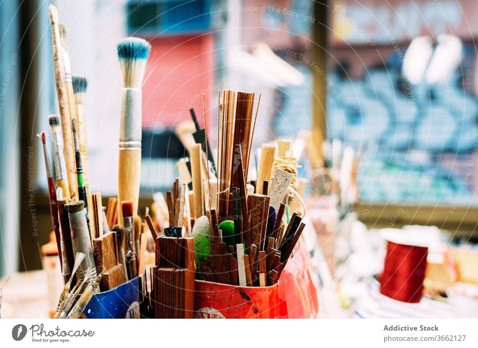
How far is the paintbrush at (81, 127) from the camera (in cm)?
41.3
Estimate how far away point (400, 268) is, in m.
0.62
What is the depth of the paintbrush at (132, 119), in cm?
41.8
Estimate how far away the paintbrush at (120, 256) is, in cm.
40.0
